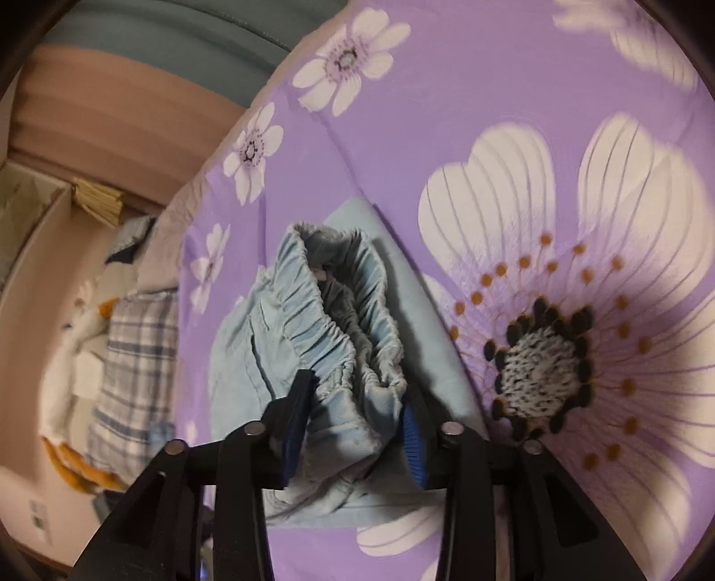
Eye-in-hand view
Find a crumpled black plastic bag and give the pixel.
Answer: I don't see the crumpled black plastic bag anywhere in the frame.
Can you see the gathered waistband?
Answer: yep
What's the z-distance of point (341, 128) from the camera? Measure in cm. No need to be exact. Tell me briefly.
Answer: From the lens, point (341, 128) is about 30 centimetres away.
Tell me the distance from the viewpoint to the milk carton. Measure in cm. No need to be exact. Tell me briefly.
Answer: The camera can't see the milk carton from here.
